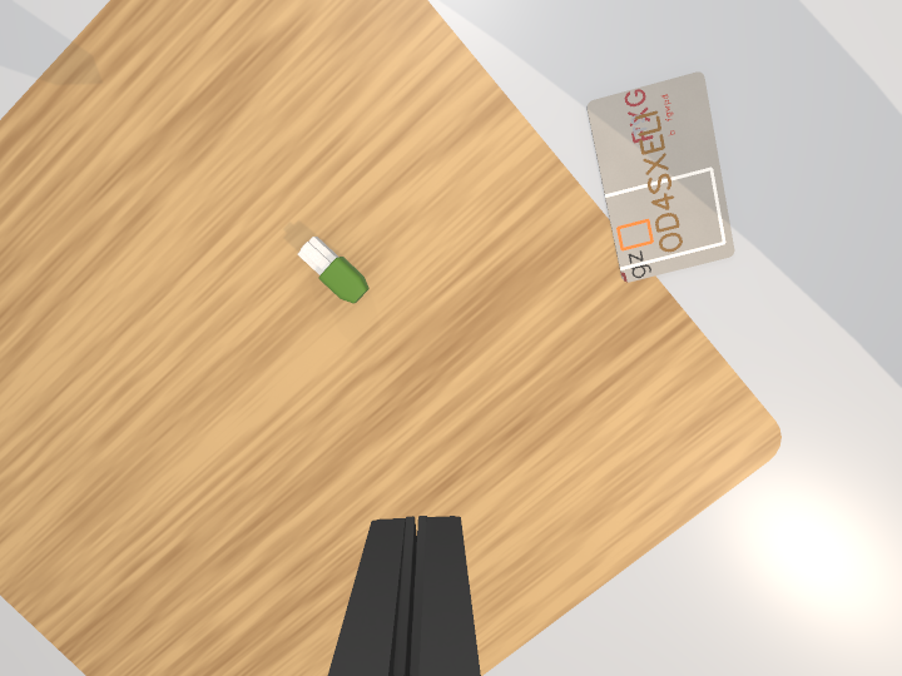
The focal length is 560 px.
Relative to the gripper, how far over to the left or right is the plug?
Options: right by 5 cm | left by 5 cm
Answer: left by 5 cm
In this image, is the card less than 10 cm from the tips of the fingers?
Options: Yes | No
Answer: No
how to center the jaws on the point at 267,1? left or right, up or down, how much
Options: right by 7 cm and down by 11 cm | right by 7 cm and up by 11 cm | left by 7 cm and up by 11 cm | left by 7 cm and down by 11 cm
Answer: left by 7 cm and up by 11 cm
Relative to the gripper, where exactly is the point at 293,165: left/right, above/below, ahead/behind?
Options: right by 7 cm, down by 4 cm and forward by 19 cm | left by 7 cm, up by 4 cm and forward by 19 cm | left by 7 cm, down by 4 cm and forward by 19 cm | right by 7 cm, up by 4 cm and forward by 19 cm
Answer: left by 7 cm, up by 4 cm and forward by 19 cm
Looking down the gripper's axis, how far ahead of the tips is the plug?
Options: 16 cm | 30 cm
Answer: 16 cm
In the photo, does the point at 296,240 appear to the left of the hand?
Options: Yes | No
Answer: Yes
